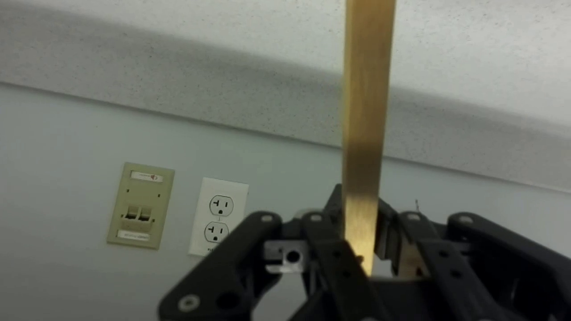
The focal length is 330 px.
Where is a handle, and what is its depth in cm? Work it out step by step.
Location: (365, 102)
Endpoints: (342, 135), (384, 138)
Size in pixels = sqrt((384 - 342)^2 + (138 - 135)^2) = 42 px
Physical size ≈ 1.6 cm
Depth = focal length * physical size / size in pixels = 330 * 1.6 / 42 = 12.6 cm
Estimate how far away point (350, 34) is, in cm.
11.3
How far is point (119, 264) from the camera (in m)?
0.444
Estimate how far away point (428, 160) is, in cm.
53.4
